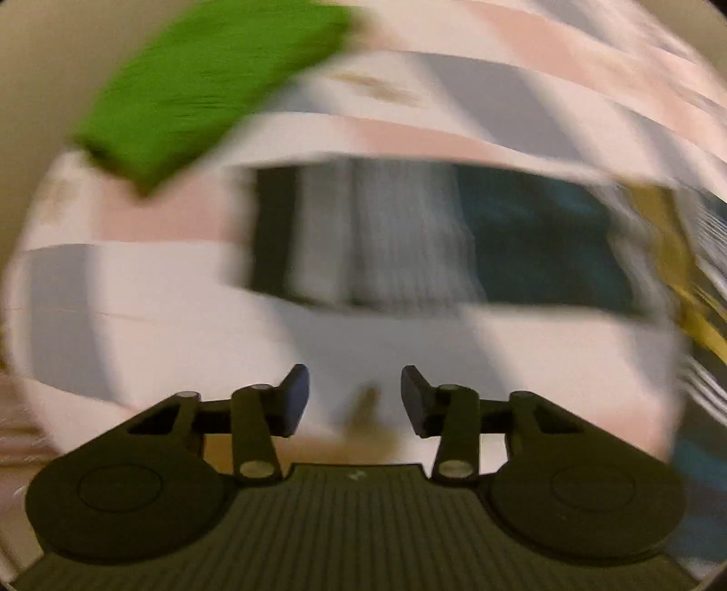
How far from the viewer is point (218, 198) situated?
232 mm

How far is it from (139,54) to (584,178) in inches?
18.44

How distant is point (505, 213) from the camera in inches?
9.38

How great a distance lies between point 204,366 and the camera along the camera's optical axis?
202mm

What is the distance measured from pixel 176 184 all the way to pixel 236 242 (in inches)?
3.18

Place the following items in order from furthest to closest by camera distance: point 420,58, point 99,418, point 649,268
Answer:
point 420,58
point 649,268
point 99,418

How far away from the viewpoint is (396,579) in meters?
0.035

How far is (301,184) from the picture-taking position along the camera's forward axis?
0.239 meters

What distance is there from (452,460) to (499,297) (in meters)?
0.179

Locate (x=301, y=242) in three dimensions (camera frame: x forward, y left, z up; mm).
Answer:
(226, 40, 35)

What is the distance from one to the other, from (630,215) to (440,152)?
21.0cm

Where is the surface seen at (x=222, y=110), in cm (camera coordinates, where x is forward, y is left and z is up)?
(22.1, 10.8, 14.3)

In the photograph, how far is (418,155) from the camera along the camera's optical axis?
254mm

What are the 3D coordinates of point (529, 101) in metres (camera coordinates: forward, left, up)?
(0.278, -0.177, 0.199)

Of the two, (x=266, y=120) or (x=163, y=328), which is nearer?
(x=163, y=328)

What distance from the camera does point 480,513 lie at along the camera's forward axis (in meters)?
0.048

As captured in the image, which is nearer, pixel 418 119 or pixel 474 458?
pixel 474 458

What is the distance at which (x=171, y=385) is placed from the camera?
19.7 centimetres

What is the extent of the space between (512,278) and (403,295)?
82 mm

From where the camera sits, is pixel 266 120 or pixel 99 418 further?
pixel 266 120

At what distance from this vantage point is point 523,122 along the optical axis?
273mm

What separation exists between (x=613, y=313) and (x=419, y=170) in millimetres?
200

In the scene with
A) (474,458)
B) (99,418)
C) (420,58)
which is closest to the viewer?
(474,458)
